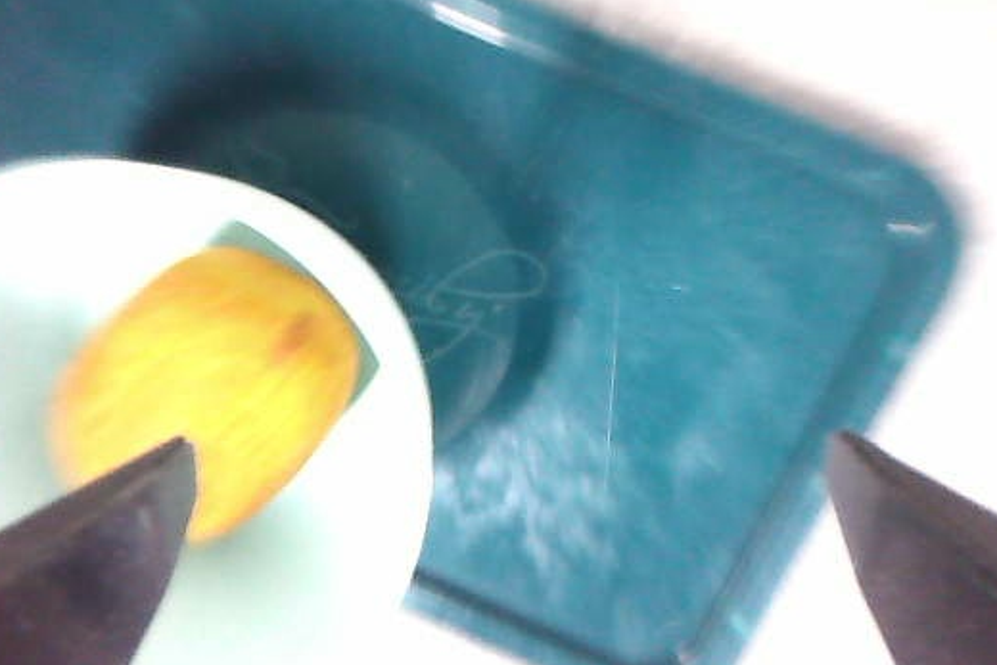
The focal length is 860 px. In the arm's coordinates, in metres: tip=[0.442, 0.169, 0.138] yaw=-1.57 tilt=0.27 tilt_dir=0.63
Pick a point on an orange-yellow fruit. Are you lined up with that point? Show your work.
Orange-yellow fruit: at (234, 353)
Spot straight below the gripper: (574, 320)
Offset right in the picture ≈ -0.066 m
Offset up in the picture ≈ 0.000 m
Picture right, in the arm's axes = (cos(yaw), sin(yaw)) = (cos(-1.57), sin(-1.57)) = (0.001, -1.000)
Picture up, in the arm's axes = (-sin(yaw), cos(yaw)) = (1.000, 0.001)
Move = offset right · picture right + offset up · picture up = -0.066 · (0.001, -1.000) + 0.000 · (1.000, 0.001) = (0.000, 0.066) m
Target = tip + move = (0.442, 0.169) + (0.000, 0.066) = (0.442, 0.235) m
Length of the move = √(0.000² + 0.066²) = 0.066 m
Lined up (within 0.02 m)? 0.066 ≥ 0.02, so no
